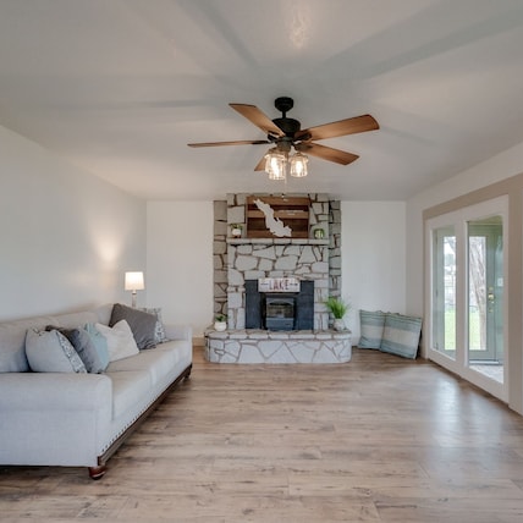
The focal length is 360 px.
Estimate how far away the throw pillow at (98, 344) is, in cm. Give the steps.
Edges: (90, 322), (104, 371)
Real size ≈ 42.4 cm
Size in pixels = √((104 - 90)² + (371 - 322)²) = 51 px
Distance from the camera = focal length × real size / size in pixels = 360 × 42.4 / 51 = 299.3 cm
